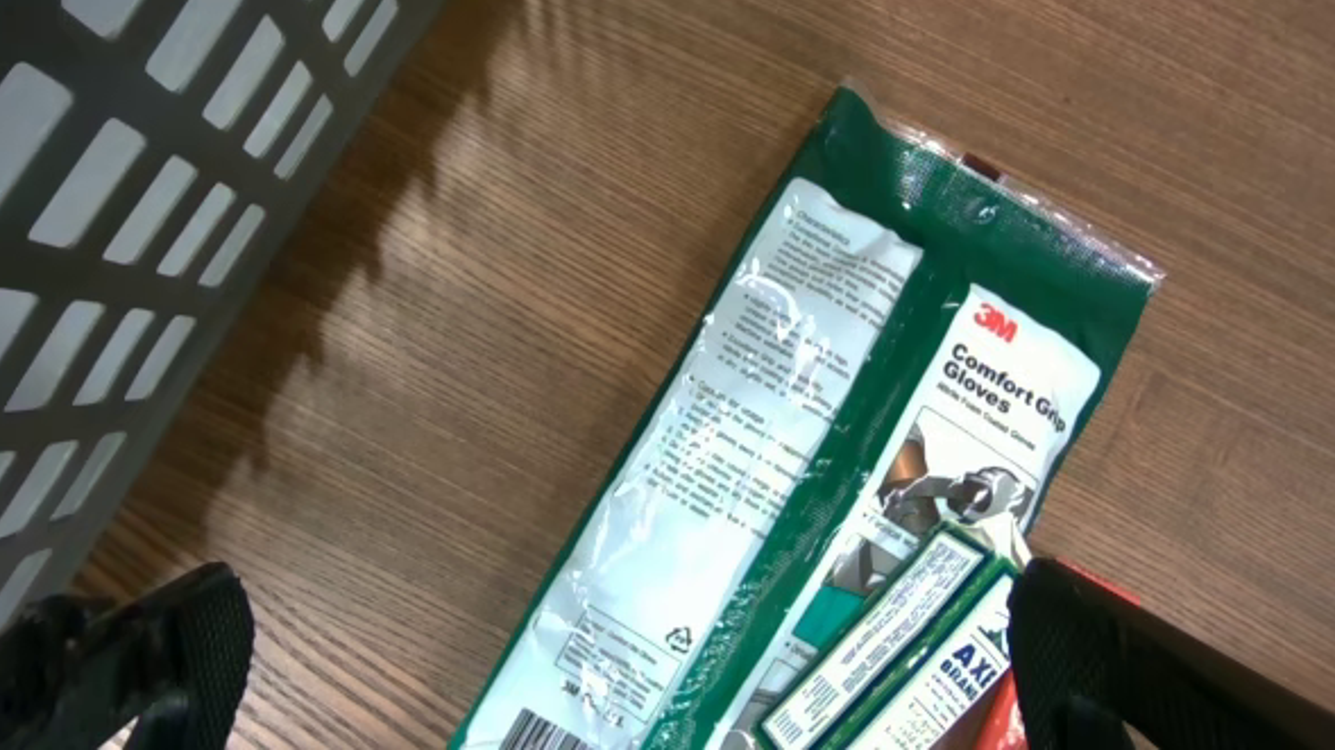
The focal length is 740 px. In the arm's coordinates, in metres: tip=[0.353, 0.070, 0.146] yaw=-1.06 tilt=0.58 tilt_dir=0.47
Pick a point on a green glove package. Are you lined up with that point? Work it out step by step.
Green glove package: pixel (814, 456)
Going straight down, the gripper lands at: (618, 503)
Gap right in the picture ≈ 0.063 m
Gap up in the picture ≈ 0.015 m
Picture right, in the arm's axes = (cos(yaw), sin(yaw)) = (cos(-1.06), sin(-1.06)) = (0.489, -0.872)
Picture up, in the arm's axes = (-sin(yaw), cos(yaw)) = (0.872, 0.489)
Move = gap right × picture right + gap up × picture up = 0.063 × (0.489, -0.872) + 0.015 × (0.872, 0.489) = (0.044, -0.048) m
Target = tip + move = (0.353, 0.070) + (0.044, -0.048) = (0.397, 0.022) m
Length of the move = √(0.044² + (-0.048)²) = 0.065 m
Lined up (within 0.02 m)? 0.065 ≥ 0.02, so no
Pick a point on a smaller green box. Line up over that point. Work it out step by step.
Smaller green box: pixel (905, 626)
Going straight down, the gripper lands at: (618, 503)
Gap right in the picture ≈ 0.084 m
Gap up in the picture ≈ -0.034 m
Picture right, in the arm's axes = (cos(yaw), sin(yaw)) = (cos(-1.06), sin(-1.06)) = (0.489, -0.872)
Picture up, in the arm's axes = (-sin(yaw), cos(yaw)) = (0.872, 0.489)
Move = gap right × picture right + gap up × picture up = 0.084 × (0.489, -0.872) + (-0.034) × (0.872, 0.489) = (0.011, -0.090) m
Target = tip + move = (0.353, 0.070) + (0.011, -0.090) = (0.364, -0.020) m
Length of the move = √(0.011² + (-0.090)²) = 0.091 m
Already lined up (within 0.02 m)? 0.091 ≥ 0.02, so no
